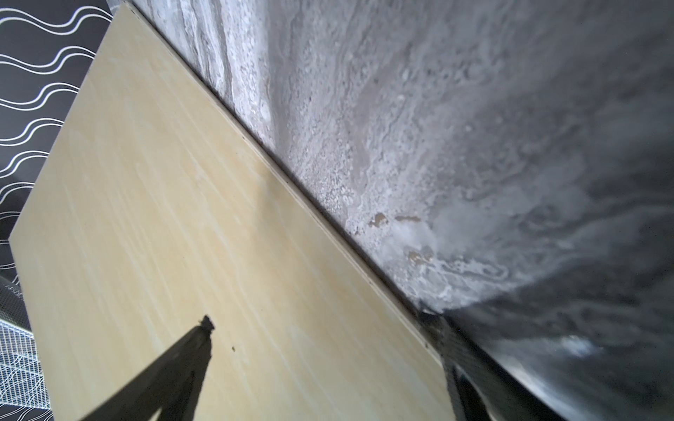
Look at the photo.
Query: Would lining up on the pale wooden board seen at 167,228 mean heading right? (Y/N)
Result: N
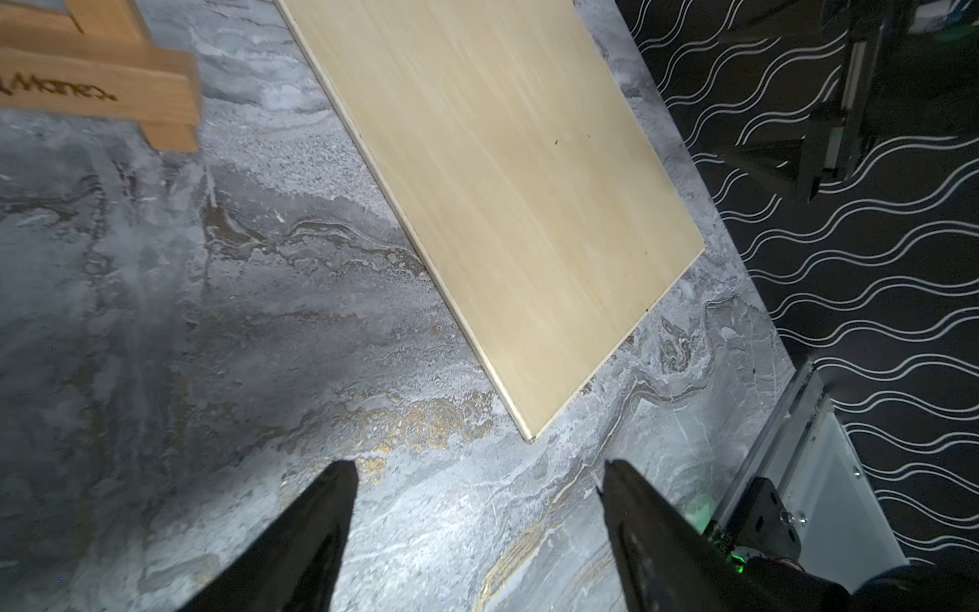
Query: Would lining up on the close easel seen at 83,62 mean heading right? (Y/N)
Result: N
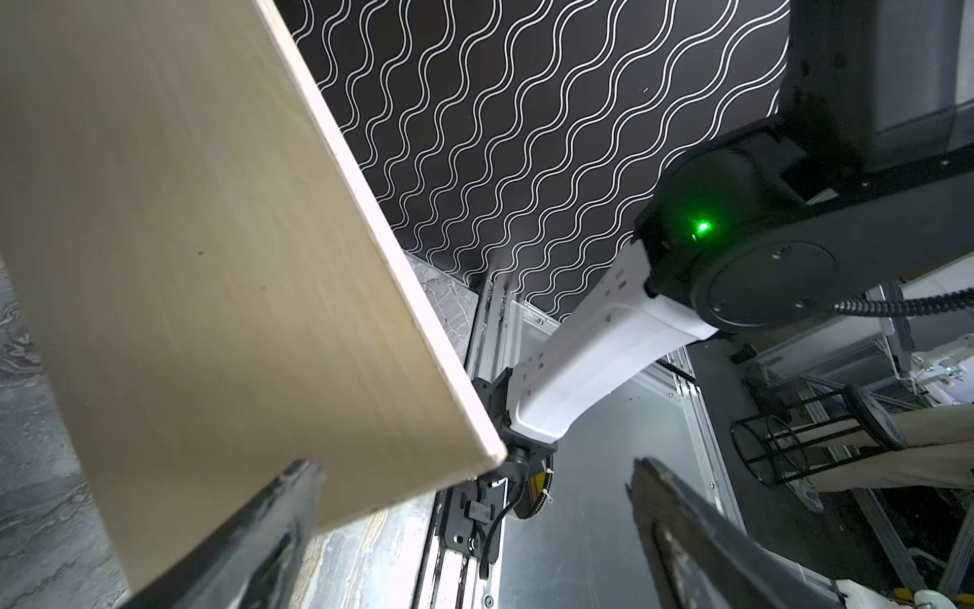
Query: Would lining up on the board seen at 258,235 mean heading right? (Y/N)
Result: N
